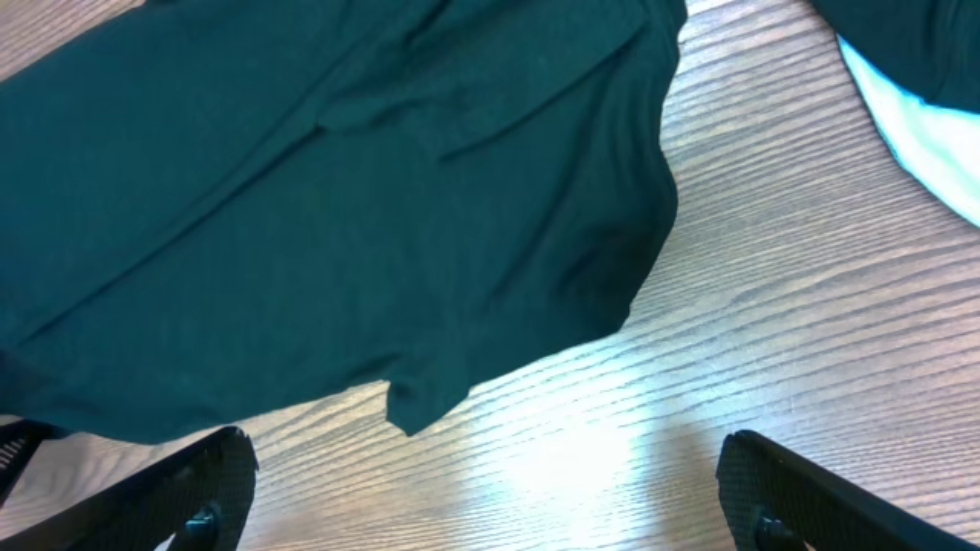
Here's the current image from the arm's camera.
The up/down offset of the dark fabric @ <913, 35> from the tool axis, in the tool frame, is 7.7 centimetres up.
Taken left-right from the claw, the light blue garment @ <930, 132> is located 22.6 centimetres right.
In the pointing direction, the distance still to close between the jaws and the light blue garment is 18.8 centimetres.
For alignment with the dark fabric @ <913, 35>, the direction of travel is right.
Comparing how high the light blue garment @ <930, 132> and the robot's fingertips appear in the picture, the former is higher.
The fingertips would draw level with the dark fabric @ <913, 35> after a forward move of 19.7 centimetres.
